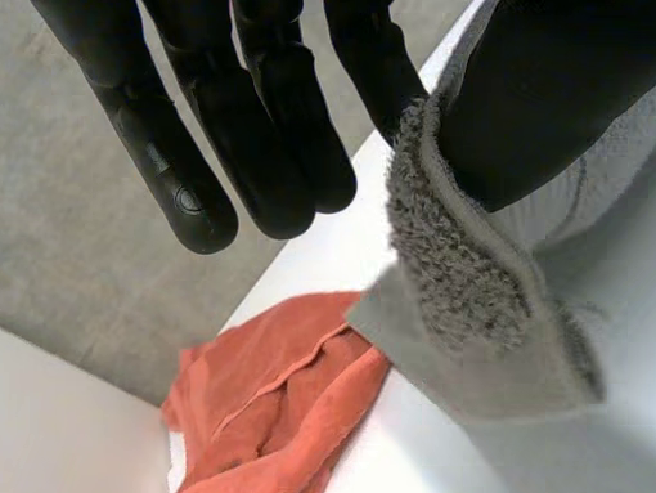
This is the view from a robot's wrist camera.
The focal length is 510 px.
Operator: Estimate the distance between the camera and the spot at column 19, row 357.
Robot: About 63.4 cm.
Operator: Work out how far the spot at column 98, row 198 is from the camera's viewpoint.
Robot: About 67.6 cm.
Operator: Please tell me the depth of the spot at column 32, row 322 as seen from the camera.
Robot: About 68.5 cm.
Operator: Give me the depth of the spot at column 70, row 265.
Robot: About 68.3 cm.
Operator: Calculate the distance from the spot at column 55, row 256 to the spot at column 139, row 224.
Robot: About 11.3 cm.
